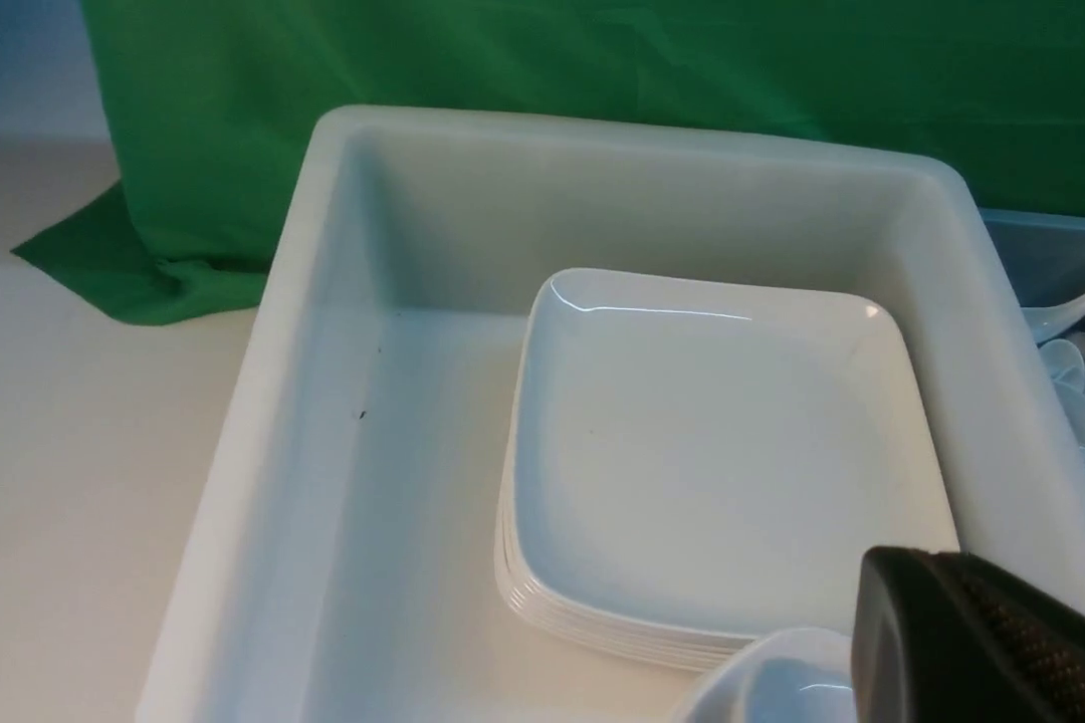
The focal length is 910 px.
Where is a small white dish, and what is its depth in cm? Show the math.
Location: (723, 463)
Edges: (509, 442), (942, 484)
Span in pixels = √((942 − 509)² + (484 − 442)²) = 435 px
Actual span ≈ 23.9 cm
Depth = focal length × actual span ÷ span in pixels = 910 × 23.9 ÷ 435 = 50.0 cm
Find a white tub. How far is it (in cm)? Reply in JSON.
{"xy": [339, 621], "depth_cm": 49.2}
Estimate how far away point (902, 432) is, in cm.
52.6
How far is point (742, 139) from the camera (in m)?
0.577
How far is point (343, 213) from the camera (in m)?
0.514
